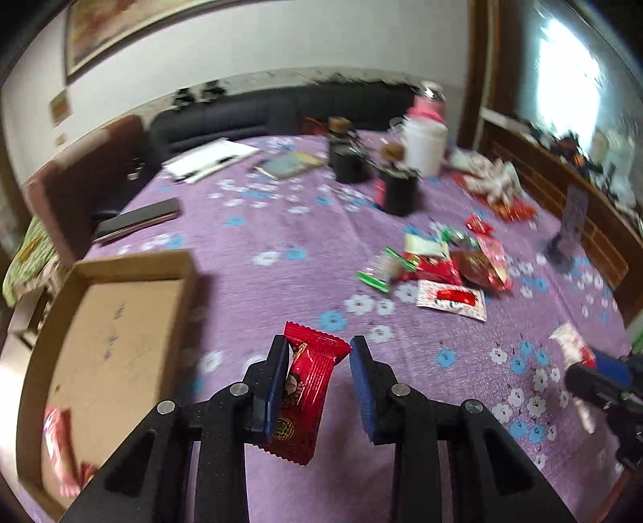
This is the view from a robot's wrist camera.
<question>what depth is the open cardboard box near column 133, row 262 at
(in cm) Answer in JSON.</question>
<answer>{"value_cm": 22}</answer>
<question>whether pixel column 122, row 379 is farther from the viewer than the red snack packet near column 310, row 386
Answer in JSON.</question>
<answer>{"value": true}</answer>
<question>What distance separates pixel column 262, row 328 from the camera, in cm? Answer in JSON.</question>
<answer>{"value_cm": 21}</answer>
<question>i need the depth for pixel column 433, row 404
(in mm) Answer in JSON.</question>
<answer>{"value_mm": 71}</answer>
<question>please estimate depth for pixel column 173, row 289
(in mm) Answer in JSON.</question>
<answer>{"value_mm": 231}</answer>
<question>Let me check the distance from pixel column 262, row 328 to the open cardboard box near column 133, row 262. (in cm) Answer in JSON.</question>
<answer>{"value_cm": 17}</answer>
